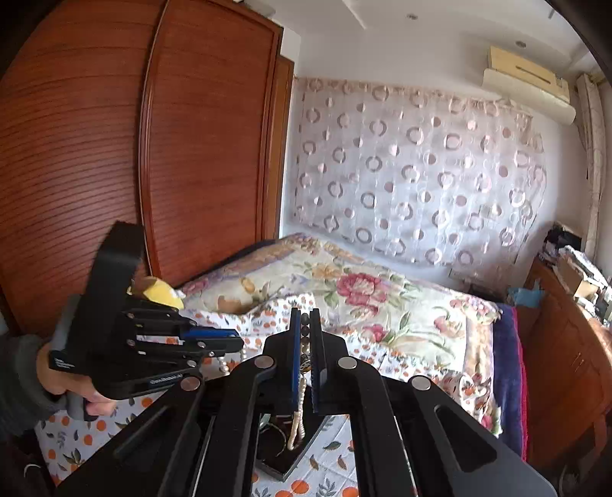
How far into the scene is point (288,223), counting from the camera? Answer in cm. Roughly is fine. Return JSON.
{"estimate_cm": 244}

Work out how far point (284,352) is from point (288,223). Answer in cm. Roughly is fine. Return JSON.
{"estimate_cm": 240}

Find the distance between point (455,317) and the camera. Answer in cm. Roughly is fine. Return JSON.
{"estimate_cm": 92}

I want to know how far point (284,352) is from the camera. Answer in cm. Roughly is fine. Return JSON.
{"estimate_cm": 9}

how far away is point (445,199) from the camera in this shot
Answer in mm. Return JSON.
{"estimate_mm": 1594}

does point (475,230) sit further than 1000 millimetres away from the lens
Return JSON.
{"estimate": true}

